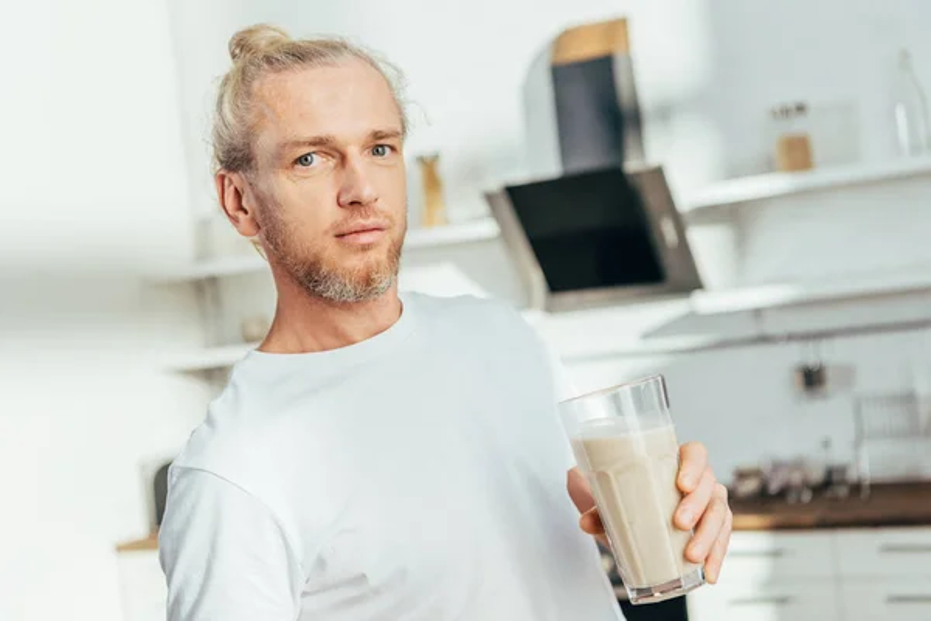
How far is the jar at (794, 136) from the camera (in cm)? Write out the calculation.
Edge pixels: (787, 103), (794, 172)
Real size ≈ 20.9 cm
Size in pixels = √((794 - 787)² + (172 - 103)²) = 69 px
Focal length ≈ 1150 px
Distance from the camera = focal length × real size / size in pixels = 1150 × 20.9 / 69 = 348.3 cm
